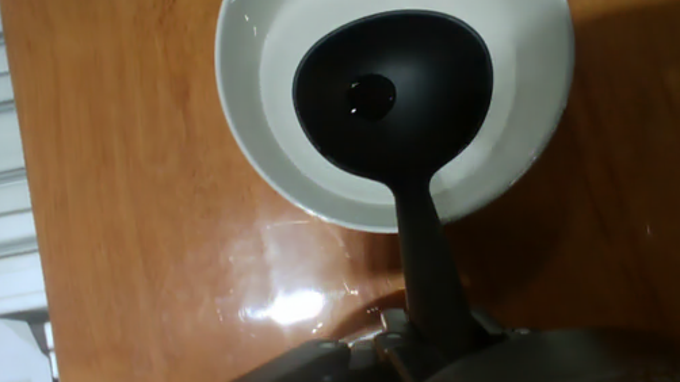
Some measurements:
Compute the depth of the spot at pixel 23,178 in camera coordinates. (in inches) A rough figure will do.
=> 15
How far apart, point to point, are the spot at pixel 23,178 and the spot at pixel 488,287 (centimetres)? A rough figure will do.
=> 30
